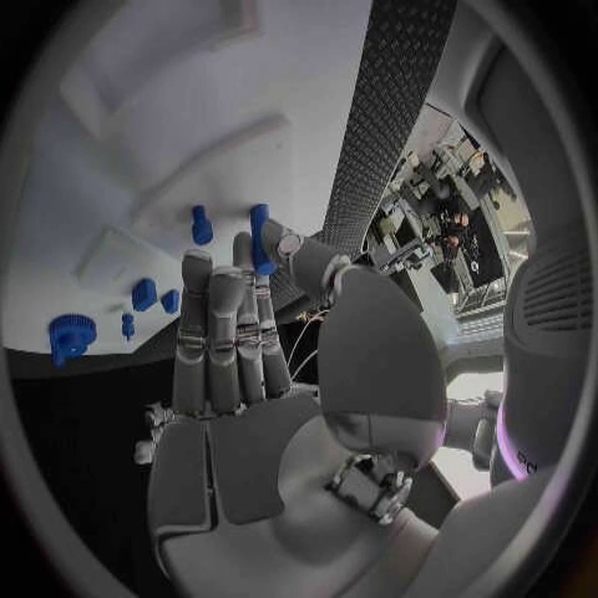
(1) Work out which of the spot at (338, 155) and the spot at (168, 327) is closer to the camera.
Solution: The spot at (338, 155).
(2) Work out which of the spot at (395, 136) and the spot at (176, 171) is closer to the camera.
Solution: The spot at (176, 171).
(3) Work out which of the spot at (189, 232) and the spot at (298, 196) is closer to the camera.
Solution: The spot at (189, 232).
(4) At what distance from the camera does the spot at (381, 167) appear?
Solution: 16.9 cm.
